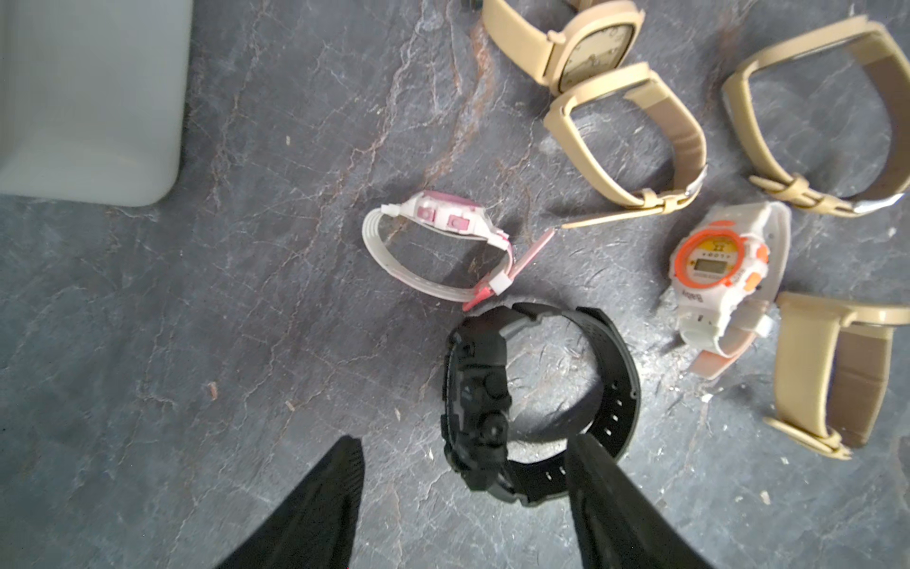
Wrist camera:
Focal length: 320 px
Horizontal alignment with the slim beige watch seen at (823, 338) requires moving which way, left or right?
=> Right.
Which vertical way does the arm shift, in its camera's picture, to aim straight at the slim beige watch seen at (823, 338)?
=> Up.
Up or down in the image to point at the chunky black watch seen at (475, 390)?
=> Up.
